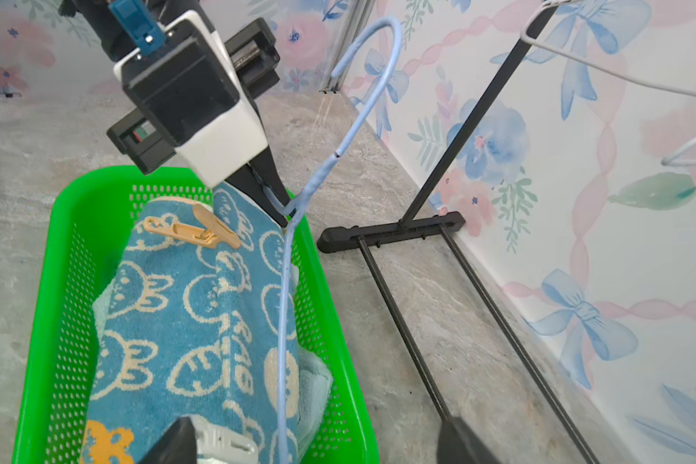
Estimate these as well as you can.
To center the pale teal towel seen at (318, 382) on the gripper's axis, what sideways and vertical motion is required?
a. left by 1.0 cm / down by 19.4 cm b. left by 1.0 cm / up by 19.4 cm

a

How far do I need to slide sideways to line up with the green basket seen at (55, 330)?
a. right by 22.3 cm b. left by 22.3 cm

b

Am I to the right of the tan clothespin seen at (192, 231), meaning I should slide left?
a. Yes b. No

a

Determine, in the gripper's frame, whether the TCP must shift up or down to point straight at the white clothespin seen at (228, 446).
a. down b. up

a

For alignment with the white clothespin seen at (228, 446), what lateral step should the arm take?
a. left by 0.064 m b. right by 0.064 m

a

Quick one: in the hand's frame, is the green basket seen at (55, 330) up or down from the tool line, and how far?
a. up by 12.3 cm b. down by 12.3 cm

b

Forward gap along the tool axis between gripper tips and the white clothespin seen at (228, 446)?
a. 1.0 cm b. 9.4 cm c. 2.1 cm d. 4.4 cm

b

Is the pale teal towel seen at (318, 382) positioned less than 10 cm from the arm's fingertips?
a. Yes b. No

b

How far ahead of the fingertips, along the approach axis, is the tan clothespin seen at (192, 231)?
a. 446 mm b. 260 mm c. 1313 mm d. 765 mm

b

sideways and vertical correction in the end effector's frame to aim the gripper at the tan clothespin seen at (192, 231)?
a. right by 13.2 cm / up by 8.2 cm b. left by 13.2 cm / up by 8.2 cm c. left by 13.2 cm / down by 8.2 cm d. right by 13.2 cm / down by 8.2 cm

c

